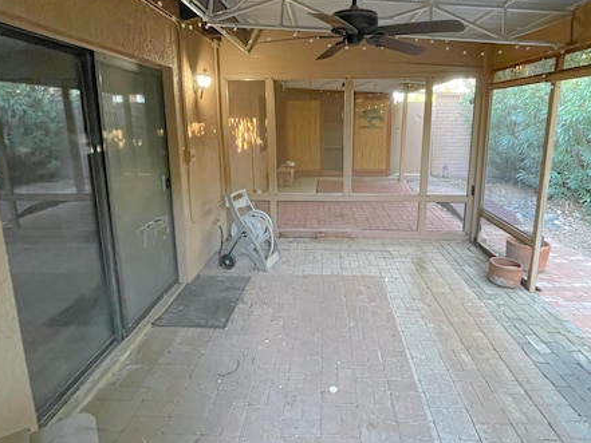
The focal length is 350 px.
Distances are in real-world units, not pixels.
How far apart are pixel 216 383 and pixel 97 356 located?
0.93 meters

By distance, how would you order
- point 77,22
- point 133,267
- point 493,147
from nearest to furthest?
point 77,22 → point 133,267 → point 493,147

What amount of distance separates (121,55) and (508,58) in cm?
439

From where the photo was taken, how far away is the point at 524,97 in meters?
3.95

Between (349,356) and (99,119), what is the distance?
2553 millimetres

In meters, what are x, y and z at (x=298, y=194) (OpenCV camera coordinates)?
(0.07, -0.44, 5.52)

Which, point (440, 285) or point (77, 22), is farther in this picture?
point (440, 285)

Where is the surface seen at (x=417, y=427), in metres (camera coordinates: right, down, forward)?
(0.74, 1.22, 2.20)

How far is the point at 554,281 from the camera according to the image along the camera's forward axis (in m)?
4.02

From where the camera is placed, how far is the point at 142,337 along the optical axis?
3.23 meters

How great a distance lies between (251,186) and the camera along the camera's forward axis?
5.63 m

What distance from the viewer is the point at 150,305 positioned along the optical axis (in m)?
3.57

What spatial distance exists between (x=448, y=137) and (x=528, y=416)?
3983 mm

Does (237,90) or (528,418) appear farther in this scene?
(237,90)

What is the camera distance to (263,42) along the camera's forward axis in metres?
4.78

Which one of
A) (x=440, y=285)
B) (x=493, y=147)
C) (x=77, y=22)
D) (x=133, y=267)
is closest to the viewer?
(x=77, y=22)

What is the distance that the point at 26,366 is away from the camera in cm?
206

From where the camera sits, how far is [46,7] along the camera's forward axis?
1937 millimetres

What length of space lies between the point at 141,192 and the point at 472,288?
353cm

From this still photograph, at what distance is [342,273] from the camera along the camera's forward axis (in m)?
4.36

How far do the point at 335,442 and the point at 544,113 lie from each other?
3715mm

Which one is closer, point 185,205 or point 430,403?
point 430,403

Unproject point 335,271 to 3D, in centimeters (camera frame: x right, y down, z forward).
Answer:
(53, 59, 445)
